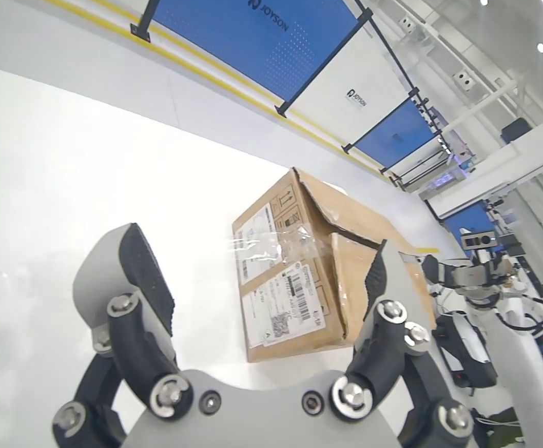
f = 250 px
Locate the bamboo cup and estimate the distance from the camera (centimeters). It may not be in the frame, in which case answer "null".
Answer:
null
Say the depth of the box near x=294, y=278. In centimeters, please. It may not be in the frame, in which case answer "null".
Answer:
Approx. 30.4 centimeters.
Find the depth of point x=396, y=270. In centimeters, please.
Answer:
Approx. 10.3 centimeters.
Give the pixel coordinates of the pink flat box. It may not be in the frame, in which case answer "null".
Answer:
null
